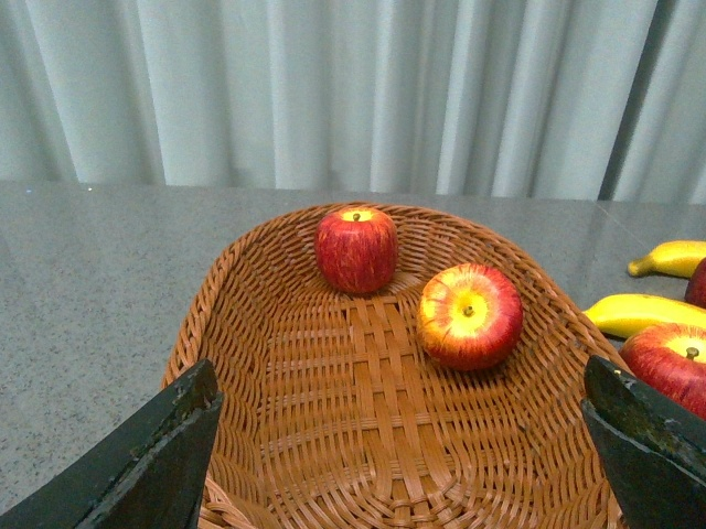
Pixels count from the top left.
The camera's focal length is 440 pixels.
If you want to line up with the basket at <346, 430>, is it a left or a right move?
Easy: left.
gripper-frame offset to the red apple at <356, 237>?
You'd move 0.2 inches to the left, 3.0 inches down and 9.0 inches forward.
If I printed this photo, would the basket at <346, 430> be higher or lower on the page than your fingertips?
The basket at <346, 430> is lower in the photo.
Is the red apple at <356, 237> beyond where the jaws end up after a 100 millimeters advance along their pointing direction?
Yep.
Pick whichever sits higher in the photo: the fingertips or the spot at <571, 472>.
In the photo, the fingertips appear higher than the spot at <571, 472>.
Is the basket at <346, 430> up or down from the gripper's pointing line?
For pointing at the basket at <346, 430>, the required vertical shift in the gripper frame is down.
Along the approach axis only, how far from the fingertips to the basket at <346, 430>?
Close to 3.9 inches.
